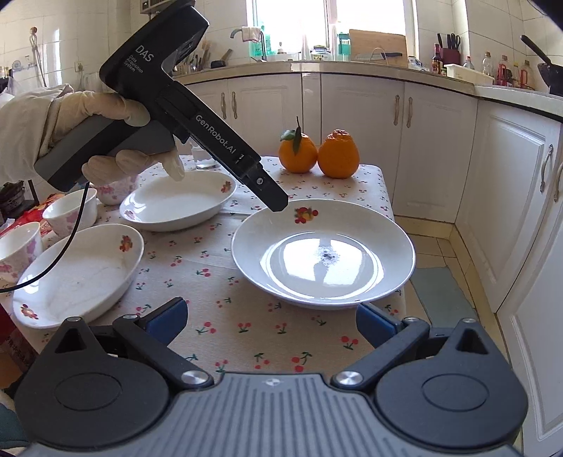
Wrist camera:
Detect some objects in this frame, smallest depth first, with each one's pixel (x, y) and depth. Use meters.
- white plate: [101, 262], 0.275 m
- white plate: [323, 254], 0.277 m
- white floral bowl: [62, 215], 0.298 m
- white floral bowl: [113, 193], 0.401 m
- white plate: [164, 204], 0.415 m
- orange fruit: [338, 157], 0.450 m
- orange fruit: [296, 156], 0.475 m
- gray floor mat: [444, 302], 0.868 m
- green plastic bottle: [344, 44], 1.012 m
- glass sauce bottle: [437, 63], 1.021 m
- wooden cutting board: [362, 42], 1.127 m

